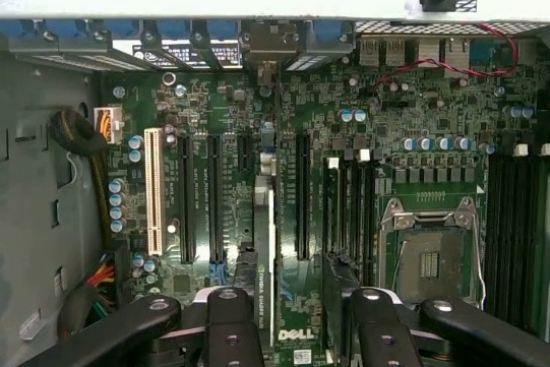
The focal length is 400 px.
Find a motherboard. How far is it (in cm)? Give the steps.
Position in the image: (337, 164)
Endpoints: (115, 236), (487, 182)
Size in the image = √((487 - 115)² + (236 - 182)²) = 376 px
Physical size ≈ 27.3 cm
Depth = focal length · physical size / size in the image = 400 · 27.3 / 376 = 29.0 cm
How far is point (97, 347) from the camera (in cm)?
8.1
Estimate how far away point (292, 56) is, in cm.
18.7
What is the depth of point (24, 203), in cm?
18.9
